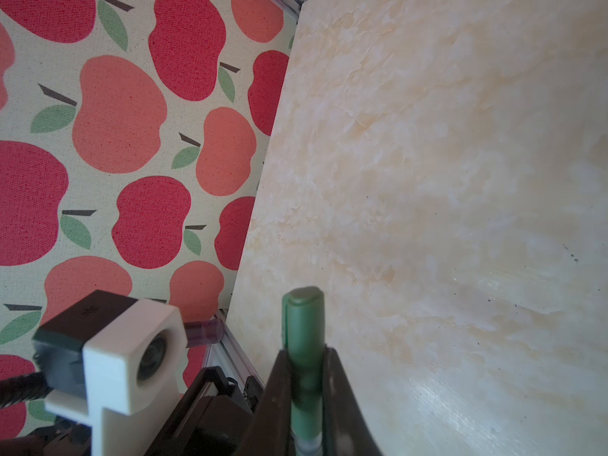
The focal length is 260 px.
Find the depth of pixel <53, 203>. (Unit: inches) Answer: 17.0 in
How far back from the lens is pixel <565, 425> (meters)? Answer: 0.193 m
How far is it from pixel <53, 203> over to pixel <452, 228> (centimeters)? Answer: 60.4 cm
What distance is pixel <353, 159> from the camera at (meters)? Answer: 0.377 m
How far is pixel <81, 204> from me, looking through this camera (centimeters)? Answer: 45.6 cm
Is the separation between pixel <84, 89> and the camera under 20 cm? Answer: no
